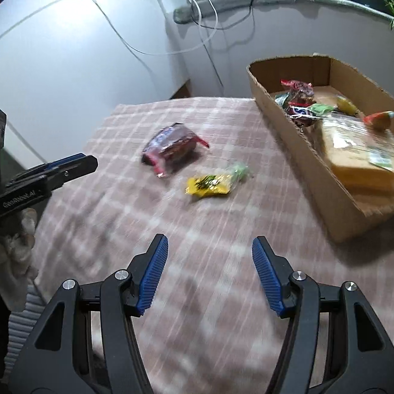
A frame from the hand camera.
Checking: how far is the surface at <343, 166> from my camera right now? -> Roughly 12.0 centimetres.
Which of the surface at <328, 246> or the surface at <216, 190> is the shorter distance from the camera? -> The surface at <328, 246>.
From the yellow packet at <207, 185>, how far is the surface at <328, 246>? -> Roughly 13.1 centimetres.
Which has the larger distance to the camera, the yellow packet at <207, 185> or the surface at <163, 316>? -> The yellow packet at <207, 185>.
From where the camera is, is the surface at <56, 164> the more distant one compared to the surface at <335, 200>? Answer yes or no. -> Yes.
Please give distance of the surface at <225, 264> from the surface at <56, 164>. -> Roughly 20.8 centimetres.
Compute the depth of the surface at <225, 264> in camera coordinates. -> Roughly 15.2 centimetres.
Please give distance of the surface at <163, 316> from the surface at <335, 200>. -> Roughly 16.7 centimetres.
